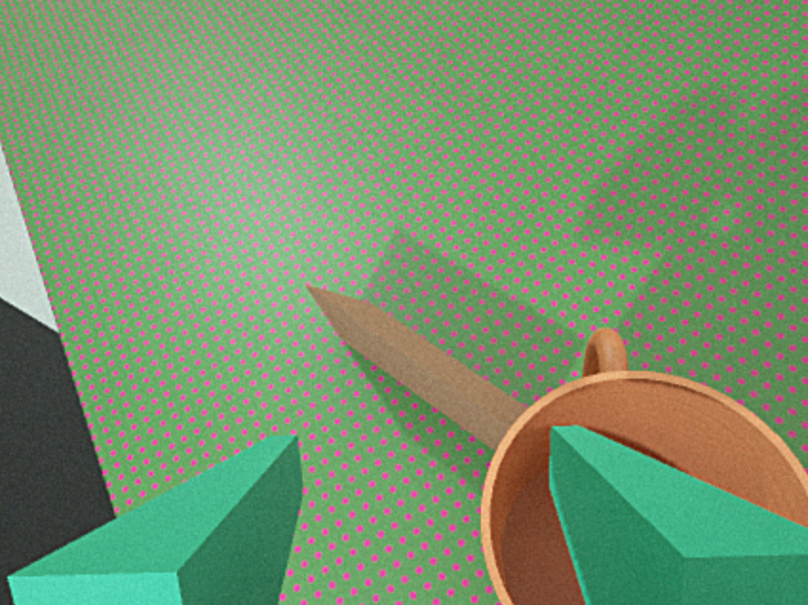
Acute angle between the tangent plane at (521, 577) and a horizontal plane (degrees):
0
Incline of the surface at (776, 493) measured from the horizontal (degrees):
90
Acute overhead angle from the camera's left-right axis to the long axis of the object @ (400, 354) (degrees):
40
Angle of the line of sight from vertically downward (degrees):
30
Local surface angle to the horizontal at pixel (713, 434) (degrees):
90
